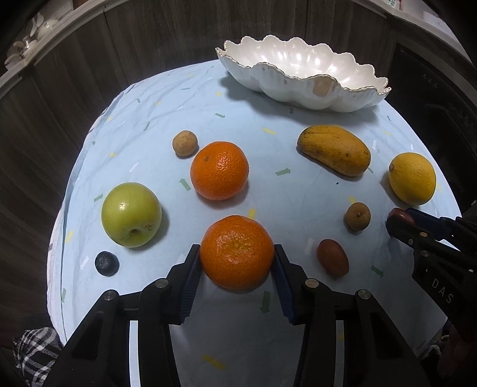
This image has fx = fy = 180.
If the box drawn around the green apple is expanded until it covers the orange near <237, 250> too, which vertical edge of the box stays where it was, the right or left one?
Left
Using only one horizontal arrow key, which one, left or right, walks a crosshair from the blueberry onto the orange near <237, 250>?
Right
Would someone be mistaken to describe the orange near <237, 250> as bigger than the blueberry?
No
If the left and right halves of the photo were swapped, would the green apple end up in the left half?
No
